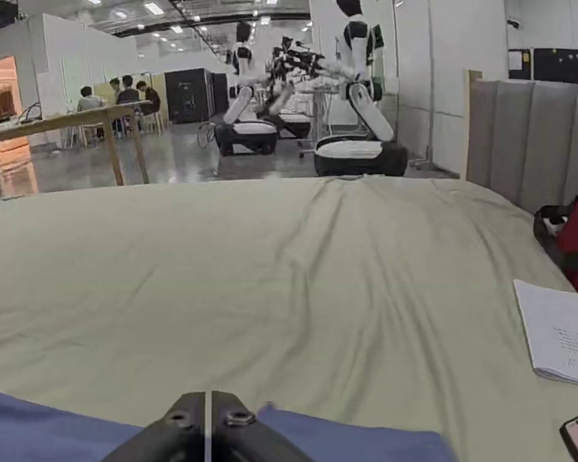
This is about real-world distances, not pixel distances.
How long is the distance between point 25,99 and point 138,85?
249.6 centimetres

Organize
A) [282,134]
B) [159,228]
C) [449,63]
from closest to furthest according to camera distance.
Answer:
[159,228]
[449,63]
[282,134]

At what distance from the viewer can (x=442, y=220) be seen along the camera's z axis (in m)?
0.755

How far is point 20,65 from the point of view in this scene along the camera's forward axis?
16.543 feet

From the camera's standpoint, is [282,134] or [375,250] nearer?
[375,250]

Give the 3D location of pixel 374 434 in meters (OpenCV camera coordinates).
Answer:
(0.084, 0.175, 0.265)

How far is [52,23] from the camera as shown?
5.061 metres

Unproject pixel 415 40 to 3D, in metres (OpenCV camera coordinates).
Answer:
(1.415, -1.960, 3.157)

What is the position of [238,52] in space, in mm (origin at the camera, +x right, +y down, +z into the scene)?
(-468, -1954, 3414)

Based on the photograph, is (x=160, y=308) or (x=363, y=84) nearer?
(x=160, y=308)

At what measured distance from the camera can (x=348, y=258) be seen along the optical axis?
0.588 m

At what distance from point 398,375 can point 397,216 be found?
486mm

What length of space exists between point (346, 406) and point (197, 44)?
870.1cm

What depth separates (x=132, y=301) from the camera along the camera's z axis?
453 mm

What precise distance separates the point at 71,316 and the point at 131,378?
170 millimetres

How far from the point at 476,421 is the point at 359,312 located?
20.8cm

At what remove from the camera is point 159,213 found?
0.810 meters

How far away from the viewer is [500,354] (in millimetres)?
360

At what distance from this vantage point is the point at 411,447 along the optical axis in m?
0.250

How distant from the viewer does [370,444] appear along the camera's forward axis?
25.5cm

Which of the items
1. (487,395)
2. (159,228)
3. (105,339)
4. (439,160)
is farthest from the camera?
(439,160)

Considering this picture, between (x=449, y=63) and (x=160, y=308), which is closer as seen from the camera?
(x=160, y=308)

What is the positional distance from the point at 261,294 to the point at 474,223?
0.549 m
